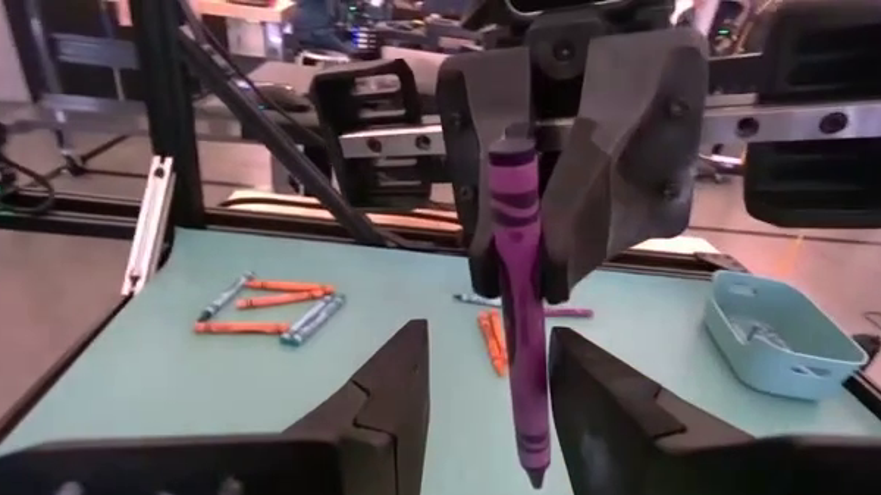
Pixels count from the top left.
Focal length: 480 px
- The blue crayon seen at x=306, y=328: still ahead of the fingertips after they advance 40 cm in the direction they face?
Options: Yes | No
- No
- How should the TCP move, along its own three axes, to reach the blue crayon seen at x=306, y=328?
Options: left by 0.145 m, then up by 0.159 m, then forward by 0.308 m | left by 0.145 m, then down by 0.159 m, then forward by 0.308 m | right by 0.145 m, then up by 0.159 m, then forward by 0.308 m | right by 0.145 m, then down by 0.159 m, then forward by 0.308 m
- left by 0.145 m, then down by 0.159 m, then forward by 0.308 m
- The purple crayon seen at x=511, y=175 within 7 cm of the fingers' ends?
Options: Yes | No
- Yes
